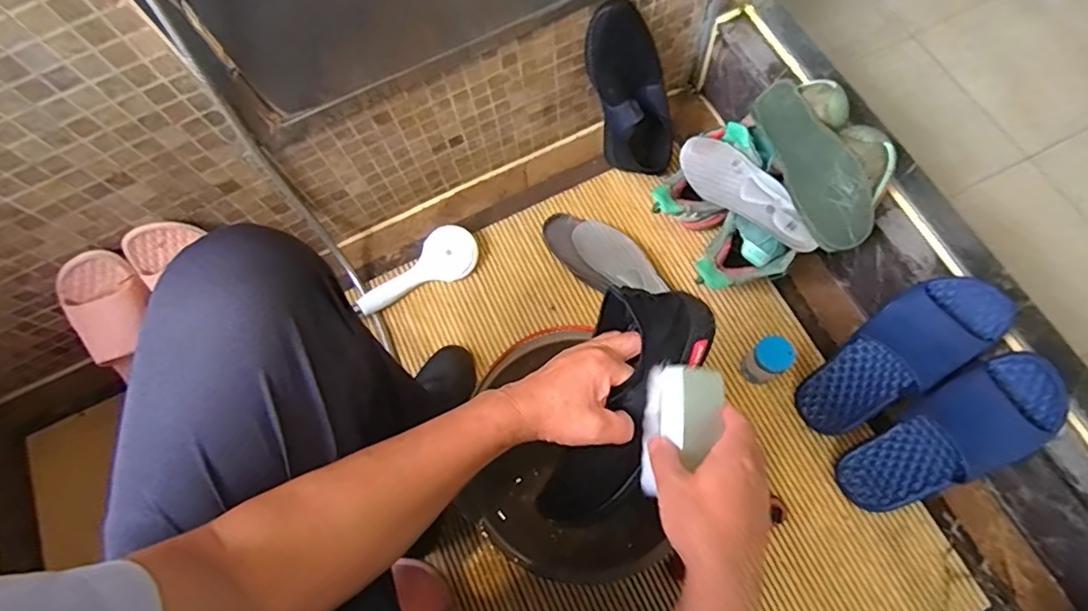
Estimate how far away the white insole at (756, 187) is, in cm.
77.9
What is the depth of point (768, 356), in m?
0.770
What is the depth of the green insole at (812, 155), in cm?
75.8
